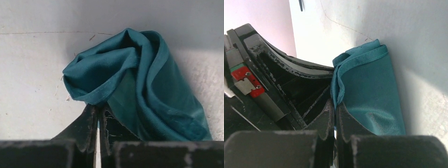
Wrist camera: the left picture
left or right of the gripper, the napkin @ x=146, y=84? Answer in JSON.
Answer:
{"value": "right"}
